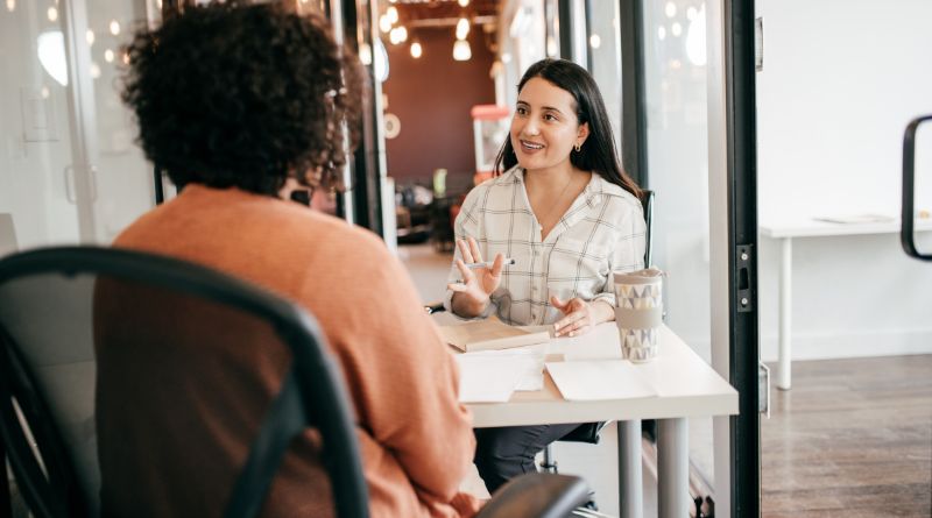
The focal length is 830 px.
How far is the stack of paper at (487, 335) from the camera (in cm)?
174.5
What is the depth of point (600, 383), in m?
1.45
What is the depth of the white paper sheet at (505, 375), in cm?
151.2
